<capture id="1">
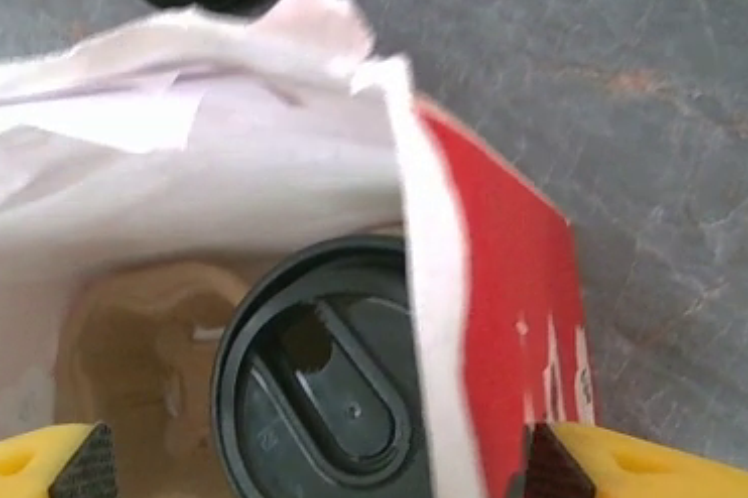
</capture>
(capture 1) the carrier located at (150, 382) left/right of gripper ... Left
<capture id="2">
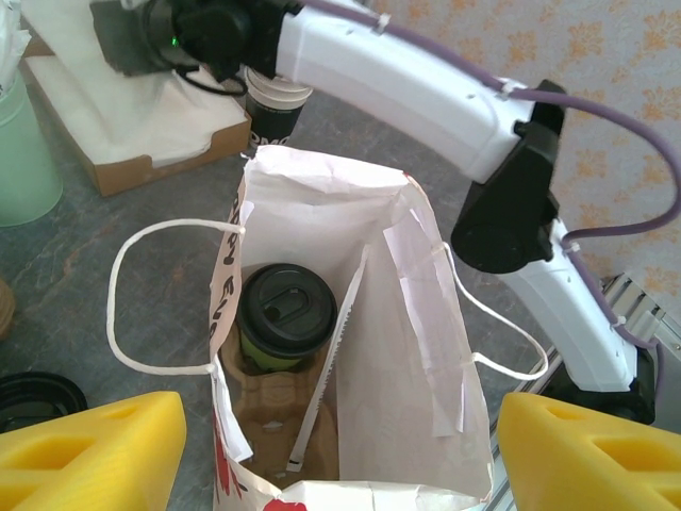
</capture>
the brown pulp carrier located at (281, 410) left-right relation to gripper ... Left
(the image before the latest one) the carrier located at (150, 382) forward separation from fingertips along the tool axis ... 20.6 cm
